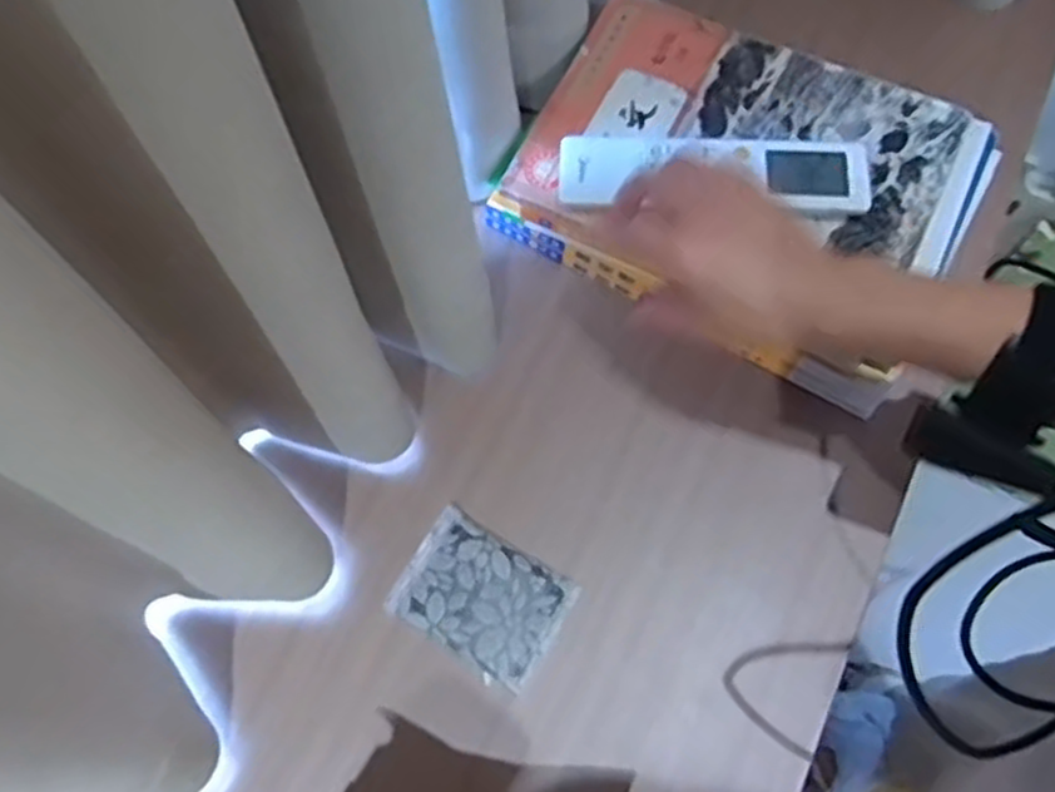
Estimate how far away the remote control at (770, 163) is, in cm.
57.9
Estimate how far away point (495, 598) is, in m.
0.567
